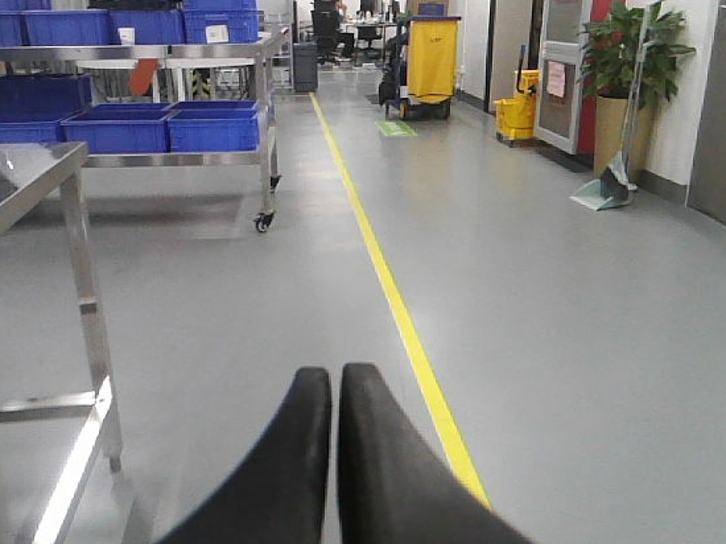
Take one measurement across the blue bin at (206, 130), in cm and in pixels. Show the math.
True size ≈ 41.3 cm
Opposite edges: (169, 130), (258, 130)
Size in the image = 258 − 169 = 89 px
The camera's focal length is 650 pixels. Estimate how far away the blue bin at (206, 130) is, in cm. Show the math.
Distance = focal length × true size / size in the image = 650 × 41.3 / 89 = 301.6 cm
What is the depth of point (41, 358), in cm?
202.7
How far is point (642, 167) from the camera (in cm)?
370.1
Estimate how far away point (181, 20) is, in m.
3.01
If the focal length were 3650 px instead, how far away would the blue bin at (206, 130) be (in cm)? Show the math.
Distance = focal length × true size / size in the image = 3650 × 41.3 / 89 = 1693.8 cm
